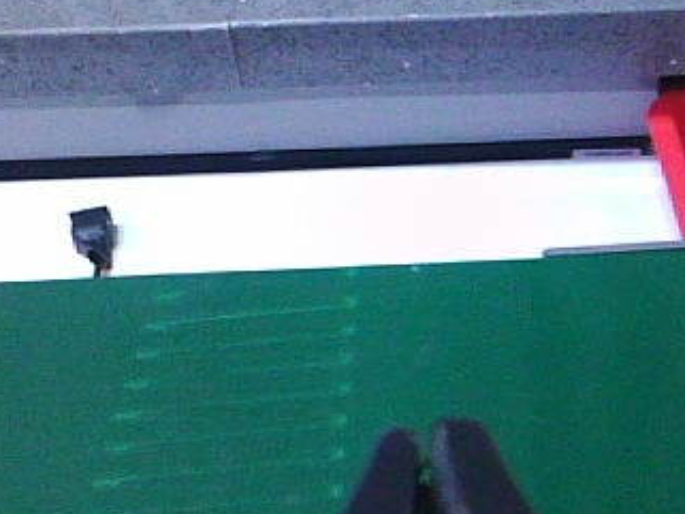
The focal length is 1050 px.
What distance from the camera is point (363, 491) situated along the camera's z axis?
9.8 cm

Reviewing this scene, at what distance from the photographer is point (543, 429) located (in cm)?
34.1

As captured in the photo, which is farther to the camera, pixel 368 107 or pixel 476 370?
pixel 368 107

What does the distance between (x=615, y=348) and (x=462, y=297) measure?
0.202ft

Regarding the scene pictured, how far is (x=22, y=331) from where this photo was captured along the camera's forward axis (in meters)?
0.41

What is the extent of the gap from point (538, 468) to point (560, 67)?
0.885 ft

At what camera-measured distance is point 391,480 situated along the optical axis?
0.10 metres

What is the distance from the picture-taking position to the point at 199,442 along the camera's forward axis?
0.35 m

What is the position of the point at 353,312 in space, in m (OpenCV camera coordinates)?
(0.004, 0.021, 0.397)

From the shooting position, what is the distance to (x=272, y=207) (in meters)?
0.58

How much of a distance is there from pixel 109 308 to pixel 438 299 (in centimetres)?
12.6

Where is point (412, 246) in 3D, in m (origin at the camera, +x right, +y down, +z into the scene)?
(0.036, -0.005, 0.538)

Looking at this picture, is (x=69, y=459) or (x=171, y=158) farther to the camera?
(x=171, y=158)

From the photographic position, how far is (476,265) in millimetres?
409

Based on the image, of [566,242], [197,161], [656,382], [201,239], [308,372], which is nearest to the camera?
[656,382]

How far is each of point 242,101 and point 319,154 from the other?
55mm

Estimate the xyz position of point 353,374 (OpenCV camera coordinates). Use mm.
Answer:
(4, 41, 371)

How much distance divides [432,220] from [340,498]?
246 millimetres

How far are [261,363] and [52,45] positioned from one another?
0.26 metres

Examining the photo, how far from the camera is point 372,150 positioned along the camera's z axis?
60.6 centimetres

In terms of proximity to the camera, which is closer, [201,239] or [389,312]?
[389,312]

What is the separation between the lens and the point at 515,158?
1.949 ft

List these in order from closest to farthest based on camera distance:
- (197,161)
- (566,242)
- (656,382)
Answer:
1. (656,382)
2. (566,242)
3. (197,161)
